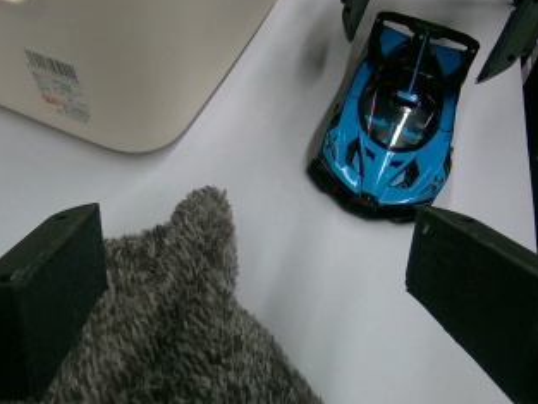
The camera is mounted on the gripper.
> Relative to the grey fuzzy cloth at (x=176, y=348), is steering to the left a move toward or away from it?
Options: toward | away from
toward
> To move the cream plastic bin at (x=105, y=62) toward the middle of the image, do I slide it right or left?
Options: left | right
right
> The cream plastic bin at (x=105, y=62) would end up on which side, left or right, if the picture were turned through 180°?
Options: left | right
right
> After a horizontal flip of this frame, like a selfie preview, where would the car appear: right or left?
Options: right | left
left
